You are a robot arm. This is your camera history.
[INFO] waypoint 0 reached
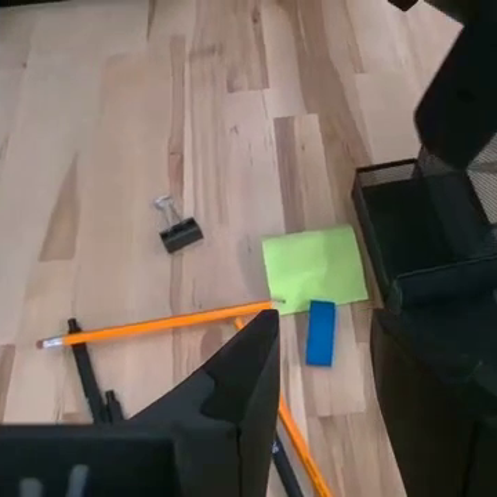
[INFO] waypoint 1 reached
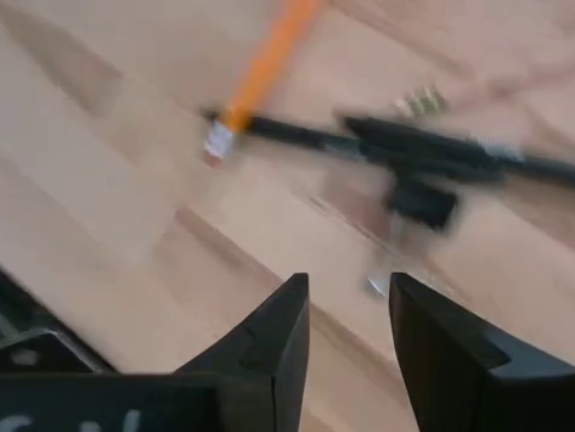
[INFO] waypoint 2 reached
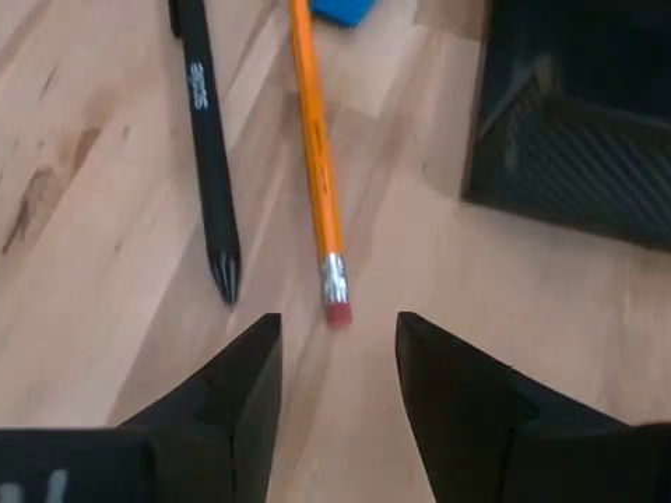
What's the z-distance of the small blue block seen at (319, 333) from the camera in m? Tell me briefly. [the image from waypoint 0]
It's roughly 0.336 m from the lens.
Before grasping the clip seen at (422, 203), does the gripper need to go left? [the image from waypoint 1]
No
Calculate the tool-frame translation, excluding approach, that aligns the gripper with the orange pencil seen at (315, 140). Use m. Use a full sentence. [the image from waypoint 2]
The move is 0.006 m to the left and 0.038 m up.
